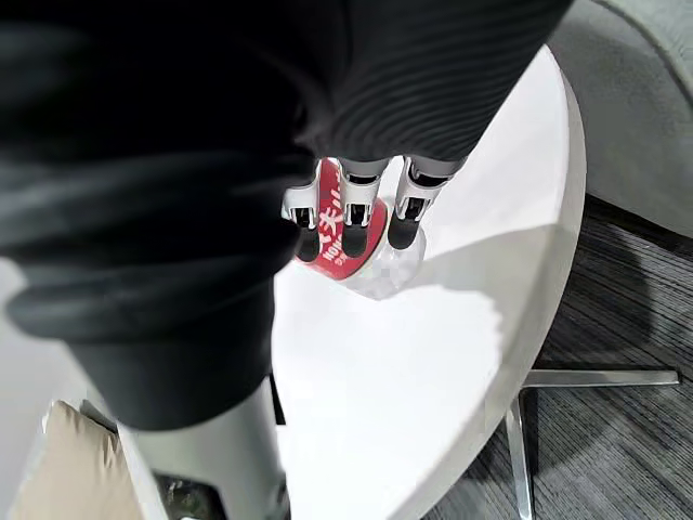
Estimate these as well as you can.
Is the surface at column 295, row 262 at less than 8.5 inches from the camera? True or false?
false
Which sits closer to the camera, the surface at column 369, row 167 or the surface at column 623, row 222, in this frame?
the surface at column 369, row 167
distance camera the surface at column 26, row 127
1.4 inches
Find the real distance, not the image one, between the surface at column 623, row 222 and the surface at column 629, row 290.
5.4 inches
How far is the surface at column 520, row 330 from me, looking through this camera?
5.4 inches
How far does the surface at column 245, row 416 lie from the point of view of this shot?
2.5 inches
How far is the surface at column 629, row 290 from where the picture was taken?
22.5 inches
